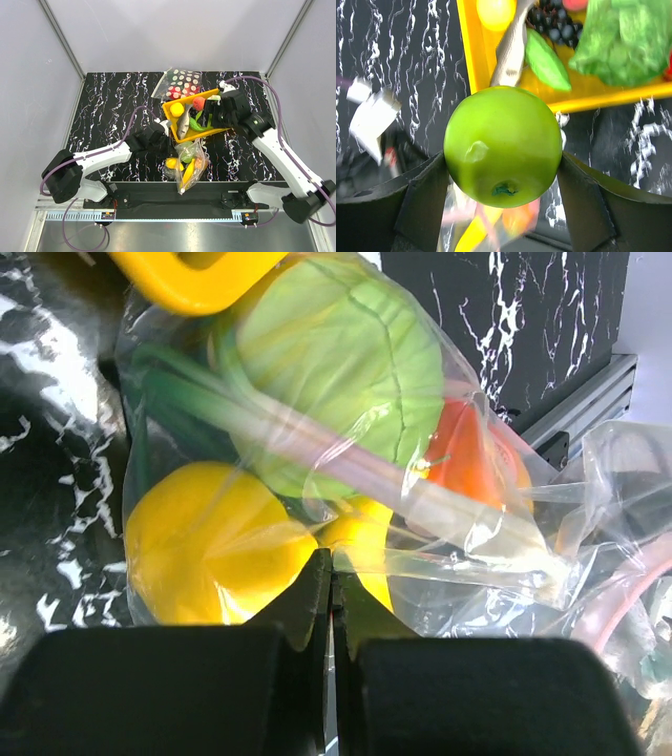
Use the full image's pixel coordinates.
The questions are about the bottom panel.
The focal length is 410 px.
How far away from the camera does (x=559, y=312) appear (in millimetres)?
388

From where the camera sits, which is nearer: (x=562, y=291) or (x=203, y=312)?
(x=203, y=312)

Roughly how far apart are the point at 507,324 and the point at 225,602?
0.33m

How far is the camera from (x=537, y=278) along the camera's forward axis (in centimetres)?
34.5

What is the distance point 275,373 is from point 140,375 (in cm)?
5.9

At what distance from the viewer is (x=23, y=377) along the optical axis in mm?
150

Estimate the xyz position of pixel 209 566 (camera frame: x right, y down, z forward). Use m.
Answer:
(-0.044, 0.020, 0.140)

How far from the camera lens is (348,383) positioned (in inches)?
5.71

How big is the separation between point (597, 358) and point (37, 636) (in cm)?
58.0

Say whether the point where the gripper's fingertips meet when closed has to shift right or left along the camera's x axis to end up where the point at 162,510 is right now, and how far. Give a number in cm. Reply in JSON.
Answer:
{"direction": "left", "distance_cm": 6.2}

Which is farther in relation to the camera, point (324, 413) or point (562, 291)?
point (562, 291)

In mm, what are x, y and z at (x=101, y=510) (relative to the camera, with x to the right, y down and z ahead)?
(-105, 1, 180)

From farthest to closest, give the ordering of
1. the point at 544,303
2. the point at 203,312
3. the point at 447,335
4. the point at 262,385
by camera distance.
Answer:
the point at 544,303 > the point at 447,335 > the point at 262,385 > the point at 203,312

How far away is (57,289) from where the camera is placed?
149mm

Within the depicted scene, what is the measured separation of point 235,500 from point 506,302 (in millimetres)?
300

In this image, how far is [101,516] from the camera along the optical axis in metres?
0.18

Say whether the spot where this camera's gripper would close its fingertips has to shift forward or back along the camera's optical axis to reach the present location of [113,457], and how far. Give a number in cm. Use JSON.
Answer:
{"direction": "forward", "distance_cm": 2.8}

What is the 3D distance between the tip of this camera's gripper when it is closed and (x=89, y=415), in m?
0.12

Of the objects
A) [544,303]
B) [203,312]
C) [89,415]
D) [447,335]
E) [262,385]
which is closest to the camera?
[203,312]

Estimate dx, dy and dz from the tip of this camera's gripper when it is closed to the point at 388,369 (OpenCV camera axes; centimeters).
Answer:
(2.1, -7.1, 0.4)

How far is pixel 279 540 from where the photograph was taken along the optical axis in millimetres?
143

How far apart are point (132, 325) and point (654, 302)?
0.62 m

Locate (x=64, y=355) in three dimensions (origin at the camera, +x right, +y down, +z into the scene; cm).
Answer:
(-10.5, -5.9, 15.6)

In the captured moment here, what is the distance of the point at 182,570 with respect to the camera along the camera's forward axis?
5.57 inches

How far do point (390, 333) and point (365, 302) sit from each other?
1.5 cm

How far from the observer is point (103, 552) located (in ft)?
0.61

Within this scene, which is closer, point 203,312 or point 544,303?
point 203,312
